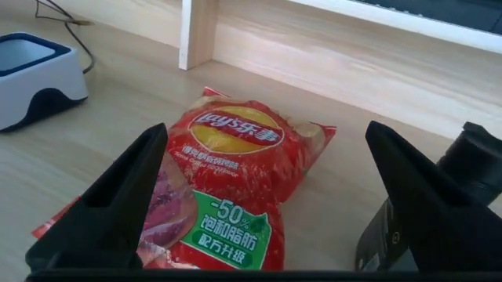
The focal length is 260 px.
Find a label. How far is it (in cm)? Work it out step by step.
Pixel: (229, 234)
Opposite edges: (195, 223), (267, 245)
Span in pixels = √((267 - 195)² + (245 - 223)²) = 75 px
Real span ≈ 4.4 cm
Depth = focal length × real span / span in pixels = 260 × 4.4 / 75 = 15.3 cm
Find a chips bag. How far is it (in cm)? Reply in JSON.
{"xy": [245, 150], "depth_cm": 19.3}
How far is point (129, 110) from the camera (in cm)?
31.6
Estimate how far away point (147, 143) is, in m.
0.099
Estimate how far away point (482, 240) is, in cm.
6.4
